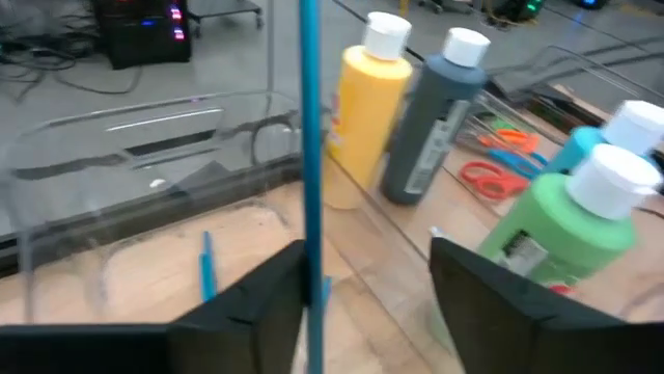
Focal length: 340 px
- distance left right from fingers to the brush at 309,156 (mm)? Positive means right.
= -17
